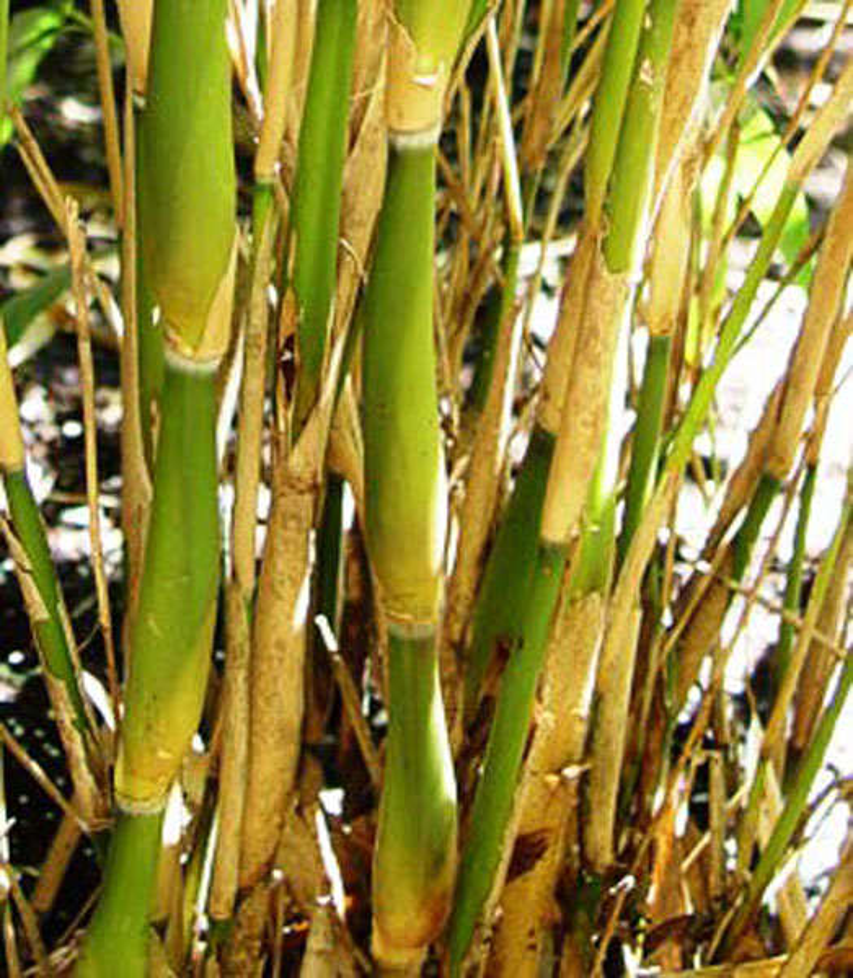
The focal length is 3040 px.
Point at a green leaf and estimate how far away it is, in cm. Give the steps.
Position in the image: (770, 183)
Endpoints: (749, 114), (804, 284)
Size in the image = √((804 − 749)² + (284 − 114)²) = 179 px
Physical size ≈ 8.3 cm
Depth = focal length × physical size ÷ size in the image = 3040 × 8.3 ÷ 179 = 141.0 cm
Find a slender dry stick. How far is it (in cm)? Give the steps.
Position in the image: (240, 579)
Endpoints: (220, 916), (269, 212)
Size in the image = √((269 − 220)² + (916 − 212)²) = 706 px
Physical size ≈ 27.2 cm
Depth = focal length × physical size ÷ size in the image = 3040 × 27.2 ÷ 706 = 117.1 cm
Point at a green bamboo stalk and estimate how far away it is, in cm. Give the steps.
Position in the image: (410, 558)
Endpoints: (403, 154), (416, 955)
Size in the image = √((416 − 403)² + (955 − 154)²) = 801 px
Physical size ≈ 27.8 cm
Depth = focal length × physical size ÷ size in the image = 3040 × 27.8 ÷ 801 = 105.5 cm
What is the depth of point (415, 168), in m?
0.99
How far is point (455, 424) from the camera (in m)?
1.40
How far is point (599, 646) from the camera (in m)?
1.21
